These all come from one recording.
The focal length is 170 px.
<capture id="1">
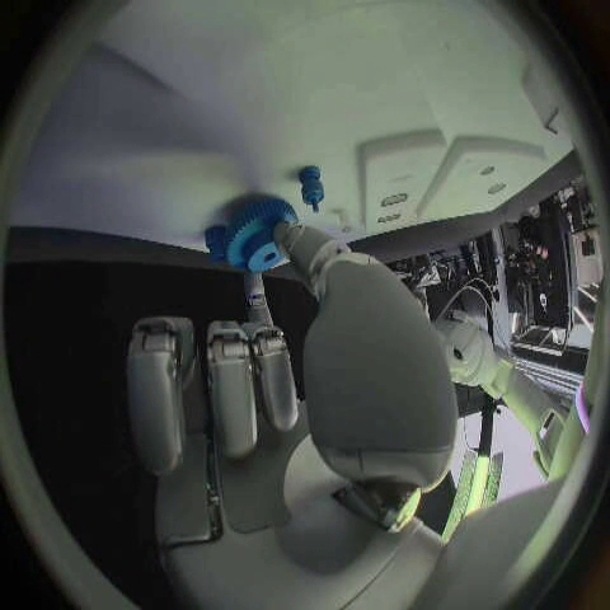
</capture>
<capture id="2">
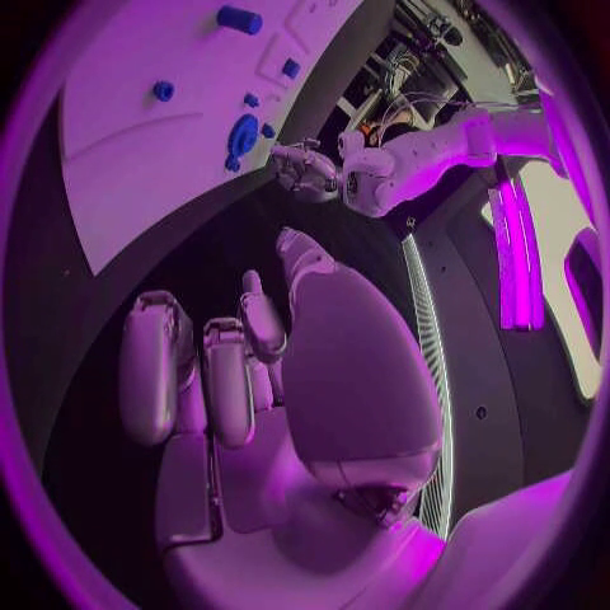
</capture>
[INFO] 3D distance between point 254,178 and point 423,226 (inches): 127
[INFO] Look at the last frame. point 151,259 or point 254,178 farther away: point 254,178
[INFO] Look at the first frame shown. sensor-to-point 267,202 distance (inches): 4
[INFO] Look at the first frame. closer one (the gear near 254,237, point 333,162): point 333,162
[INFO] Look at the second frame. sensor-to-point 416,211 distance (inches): 95
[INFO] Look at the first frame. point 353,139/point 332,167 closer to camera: point 353,139
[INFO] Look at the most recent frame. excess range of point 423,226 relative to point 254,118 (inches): 89
